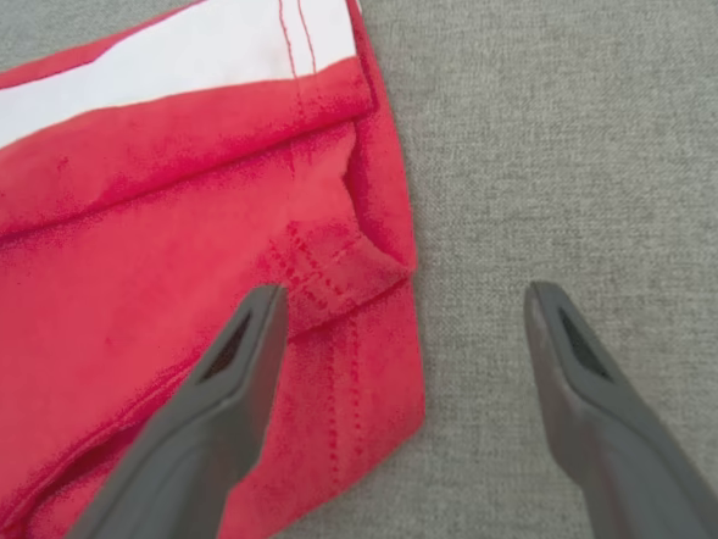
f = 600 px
whether the point at (451,156) is farther from the viewer than the point at (500,473)
Answer yes or no.

yes

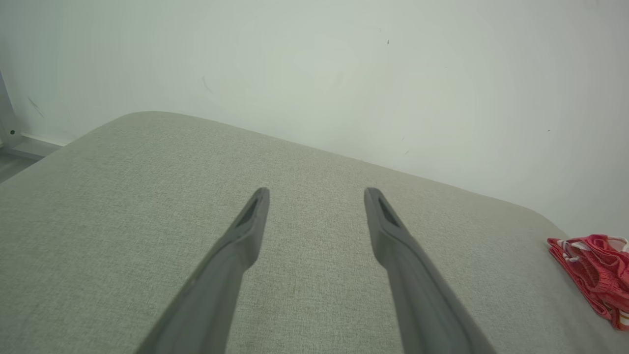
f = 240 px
whether the point at (210,207) is farther from the viewer than the point at (215,73)
Answer yes or no.

no

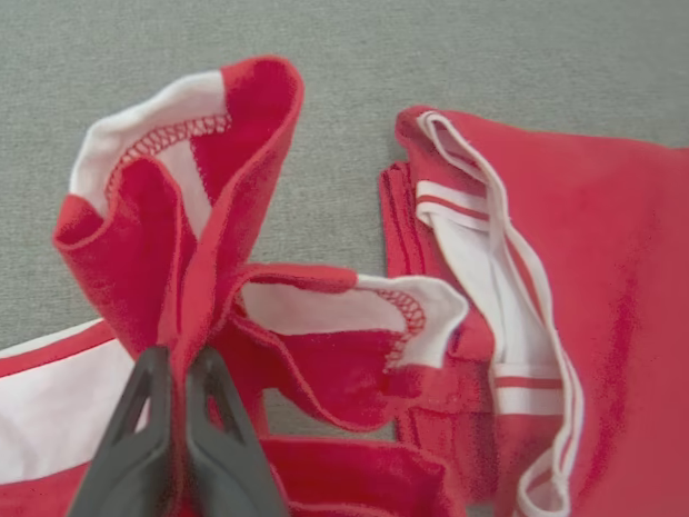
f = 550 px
whether the point at (340,45) is farther from the viewer than the point at (566,449)
Answer yes or no.

yes

